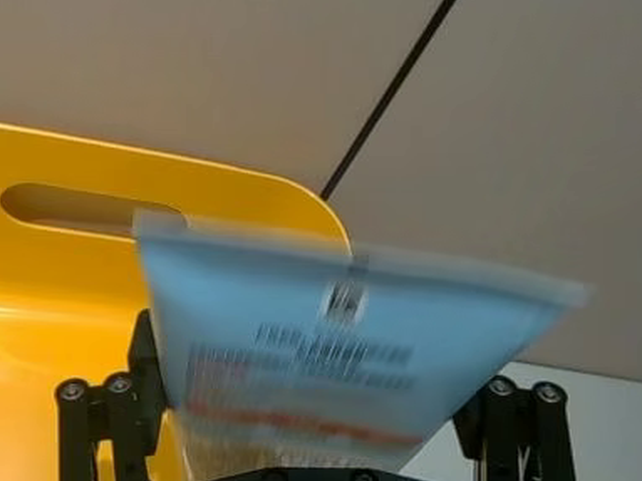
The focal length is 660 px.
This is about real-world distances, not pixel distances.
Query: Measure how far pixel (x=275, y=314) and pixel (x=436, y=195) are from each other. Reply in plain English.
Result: distance from pixel (x=275, y=314) to pixel (x=436, y=195) is roughly 17.9 centimeters
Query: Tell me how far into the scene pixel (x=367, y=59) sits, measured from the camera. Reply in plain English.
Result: Pixel (x=367, y=59) is at a depth of 23.1 centimeters.
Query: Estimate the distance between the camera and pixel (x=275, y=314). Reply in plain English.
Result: From the lens, pixel (x=275, y=314) is about 12.9 centimeters away.
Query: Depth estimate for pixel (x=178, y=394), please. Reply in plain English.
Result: From the viewpoint of this photo, pixel (x=178, y=394) is 14.9 centimeters away.
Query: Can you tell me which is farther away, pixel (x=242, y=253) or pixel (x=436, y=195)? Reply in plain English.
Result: Comparing pixel (x=436, y=195) and pixel (x=242, y=253), the more distant object is pixel (x=436, y=195).
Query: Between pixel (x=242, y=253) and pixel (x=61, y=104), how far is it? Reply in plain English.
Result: Pixel (x=242, y=253) lies at a distance from pixel (x=61, y=104) of about 15.9 centimeters.
